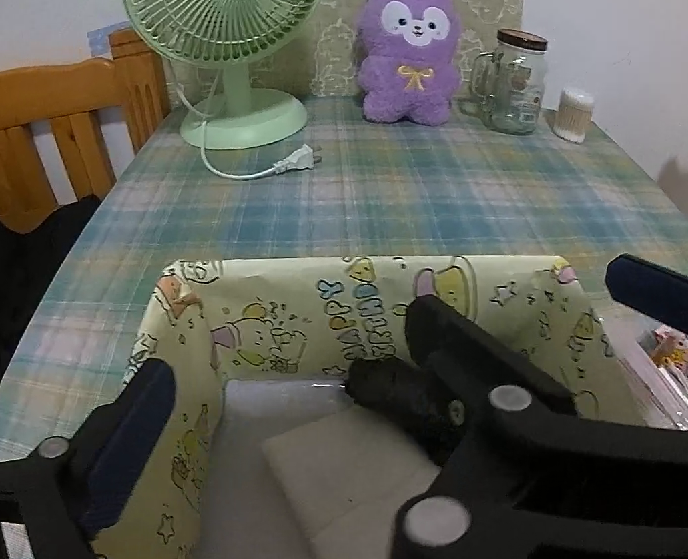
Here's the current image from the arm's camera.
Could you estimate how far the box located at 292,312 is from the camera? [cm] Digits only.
19.0

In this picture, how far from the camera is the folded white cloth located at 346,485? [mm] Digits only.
168

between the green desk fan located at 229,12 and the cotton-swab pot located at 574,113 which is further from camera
cotton-swab pot

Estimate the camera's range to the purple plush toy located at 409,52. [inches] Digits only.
17.8

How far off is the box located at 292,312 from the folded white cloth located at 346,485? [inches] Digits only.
3.3

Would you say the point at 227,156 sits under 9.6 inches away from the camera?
no

